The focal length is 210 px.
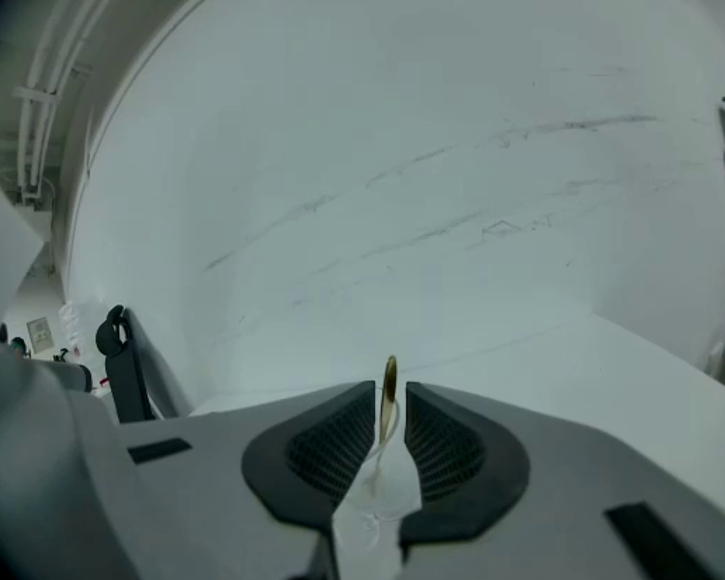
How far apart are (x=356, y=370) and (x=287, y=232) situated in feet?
0.898

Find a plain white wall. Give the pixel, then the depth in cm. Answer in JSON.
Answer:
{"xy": [412, 138], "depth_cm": 26.9}

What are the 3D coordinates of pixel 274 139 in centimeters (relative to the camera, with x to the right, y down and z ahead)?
(-17.0, -27.1, 33.3)

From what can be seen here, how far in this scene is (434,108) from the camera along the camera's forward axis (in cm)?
24.8

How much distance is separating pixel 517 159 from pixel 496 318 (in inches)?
9.78

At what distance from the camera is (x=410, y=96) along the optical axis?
253mm

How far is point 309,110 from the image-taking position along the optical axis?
30.3 centimetres

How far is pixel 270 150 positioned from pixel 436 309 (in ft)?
1.330

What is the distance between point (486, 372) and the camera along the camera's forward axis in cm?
30.2

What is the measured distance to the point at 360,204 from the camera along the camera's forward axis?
31.4cm

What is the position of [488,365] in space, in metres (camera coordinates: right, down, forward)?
(0.203, 0.129, 0.301)

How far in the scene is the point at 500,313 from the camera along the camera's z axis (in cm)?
28.6

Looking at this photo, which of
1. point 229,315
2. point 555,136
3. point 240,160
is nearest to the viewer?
point 555,136

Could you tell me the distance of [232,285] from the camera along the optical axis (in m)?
0.428

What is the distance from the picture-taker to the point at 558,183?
0.216 meters

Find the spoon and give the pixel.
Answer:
(389, 398)

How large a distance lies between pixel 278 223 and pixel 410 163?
0.803 ft

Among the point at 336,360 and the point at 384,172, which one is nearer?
the point at 384,172
